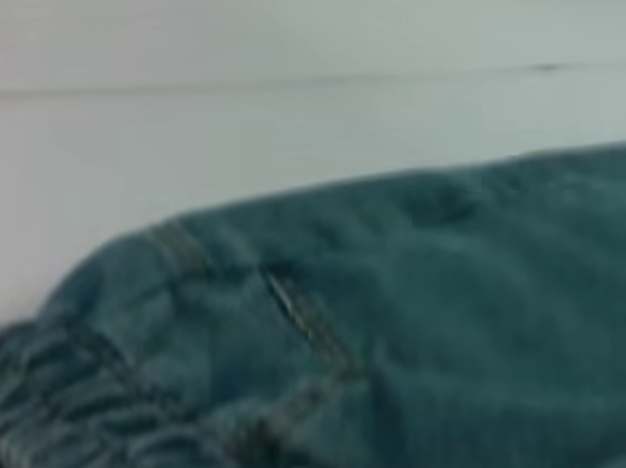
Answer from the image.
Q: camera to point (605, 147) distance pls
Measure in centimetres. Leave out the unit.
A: 56.3
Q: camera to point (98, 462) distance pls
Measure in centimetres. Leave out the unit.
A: 30.7
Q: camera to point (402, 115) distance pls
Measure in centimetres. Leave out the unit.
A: 57.5
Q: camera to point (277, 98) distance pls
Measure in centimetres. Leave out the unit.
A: 56.5
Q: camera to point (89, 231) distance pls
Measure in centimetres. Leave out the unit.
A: 43.2
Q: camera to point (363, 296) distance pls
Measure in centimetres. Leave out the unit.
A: 41.4
